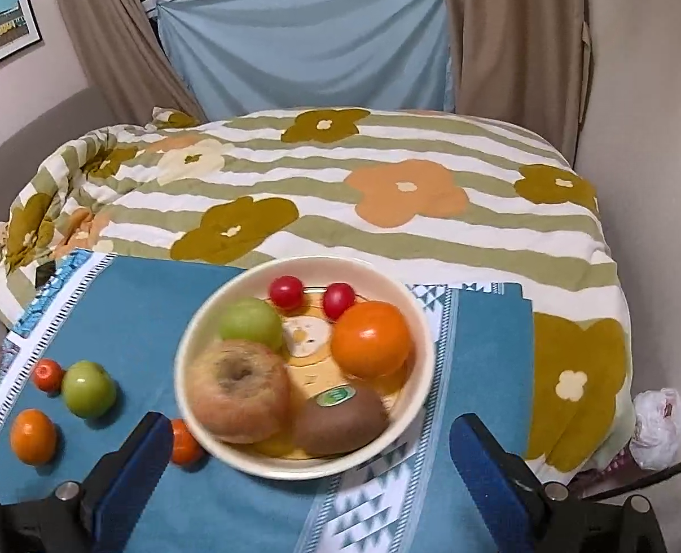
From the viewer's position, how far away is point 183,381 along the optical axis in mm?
240

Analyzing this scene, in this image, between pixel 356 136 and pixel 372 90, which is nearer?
pixel 356 136

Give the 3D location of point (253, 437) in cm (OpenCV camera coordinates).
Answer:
(-5.4, 10.0, 19.4)

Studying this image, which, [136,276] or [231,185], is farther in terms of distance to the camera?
[231,185]

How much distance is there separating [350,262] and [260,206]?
1.767ft

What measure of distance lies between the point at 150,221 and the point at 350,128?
2.176 ft

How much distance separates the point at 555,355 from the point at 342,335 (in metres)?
0.39

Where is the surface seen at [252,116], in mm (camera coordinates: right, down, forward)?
(-324, -631, 1215)

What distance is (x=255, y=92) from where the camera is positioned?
1.46 meters

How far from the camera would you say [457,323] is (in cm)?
29.0

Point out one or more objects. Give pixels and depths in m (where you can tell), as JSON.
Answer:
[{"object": "kiwi", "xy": [339, 418], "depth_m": 0.199}, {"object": "big apple", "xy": [237, 390], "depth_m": 0.193}, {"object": "cream plate", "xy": [413, 343]}, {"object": "white plastic bag", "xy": [657, 427]}, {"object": "green apple", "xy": [251, 321], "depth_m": 0.255}]

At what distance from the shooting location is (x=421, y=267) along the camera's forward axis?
24.16 inches

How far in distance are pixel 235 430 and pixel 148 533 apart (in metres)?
0.13

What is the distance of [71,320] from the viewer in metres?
0.35

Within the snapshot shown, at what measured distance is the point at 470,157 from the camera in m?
0.85

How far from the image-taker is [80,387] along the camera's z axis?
0.23 m

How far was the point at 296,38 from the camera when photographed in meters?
1.24
